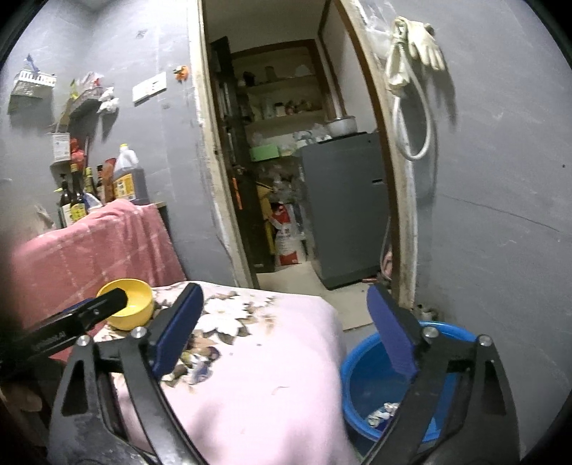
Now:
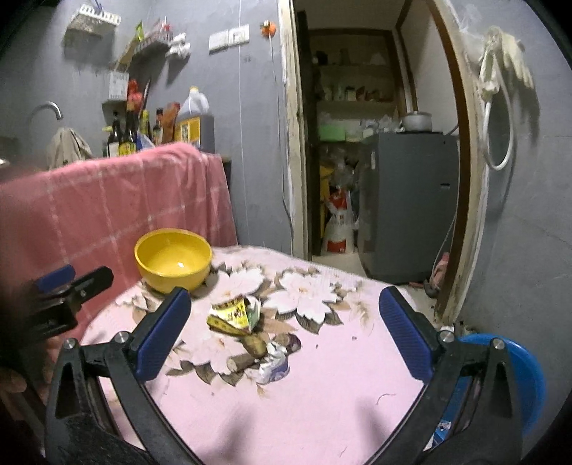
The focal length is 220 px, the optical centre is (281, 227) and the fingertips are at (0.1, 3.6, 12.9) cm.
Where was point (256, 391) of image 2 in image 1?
[188, 390]
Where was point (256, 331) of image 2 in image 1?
[189, 348]
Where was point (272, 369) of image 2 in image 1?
[195, 373]
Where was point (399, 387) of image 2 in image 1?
[293, 381]
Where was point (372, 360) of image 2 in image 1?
[272, 360]
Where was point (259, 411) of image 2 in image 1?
[192, 404]
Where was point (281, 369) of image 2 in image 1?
[202, 373]
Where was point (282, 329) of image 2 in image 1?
[207, 344]
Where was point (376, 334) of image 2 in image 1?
[277, 340]
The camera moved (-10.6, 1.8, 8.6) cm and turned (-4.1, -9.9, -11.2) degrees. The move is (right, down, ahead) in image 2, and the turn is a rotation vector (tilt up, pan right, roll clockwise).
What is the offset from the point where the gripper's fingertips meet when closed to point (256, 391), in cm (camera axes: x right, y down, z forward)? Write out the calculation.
Match in image 1: (188, 390)
Lens distortion: too large to triangulate
Depth ≈ 17.9 cm
Right of the camera ≈ -2.6 cm
Down from the camera ≈ 16.9 cm
Offset = (right, down, depth) - fingertips = (-2.6, 16.9, 17.9) - (0.1, 3.6, 12.9) = (-2.7, 13.3, 5.0) cm
Would the fingertips close on that exact spot? no
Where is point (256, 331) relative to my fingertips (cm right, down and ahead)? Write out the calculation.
Match in image 1: (189, 348)
Lens distortion: too large to triangulate
Depth ≈ 27.3 cm
Right of the camera ≈ -3.4 cm
Down from the camera ≈ 14.1 cm
Offset = (right, down, depth) - fingertips = (-3.4, 14.1, 27.3) - (0.1, 3.6, 12.9) = (-3.5, 10.5, 14.4) cm
Would the fingertips close on that exact spot? no
